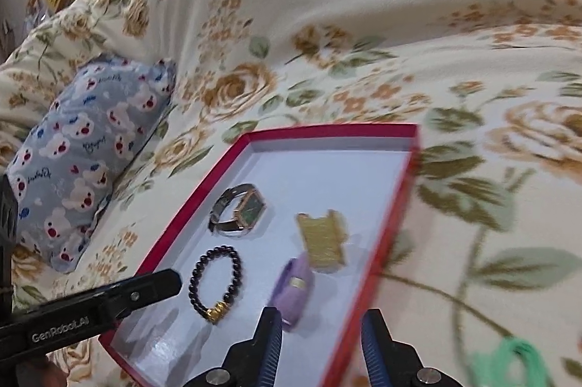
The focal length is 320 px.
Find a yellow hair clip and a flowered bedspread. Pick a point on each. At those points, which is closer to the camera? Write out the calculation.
Yellow hair clip: pixel (323, 243), depth: about 22.5 cm
Flowered bedspread: pixel (516, 63), depth: about 28.8 cm
Depths: 22.5 < 28.8
Closer to the camera: yellow hair clip
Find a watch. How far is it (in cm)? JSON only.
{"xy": [239, 211], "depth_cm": 28.0}
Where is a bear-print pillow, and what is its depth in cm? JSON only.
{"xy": [95, 159], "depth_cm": 54.0}
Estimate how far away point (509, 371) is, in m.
0.13
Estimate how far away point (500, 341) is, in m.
0.15
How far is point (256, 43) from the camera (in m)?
0.49
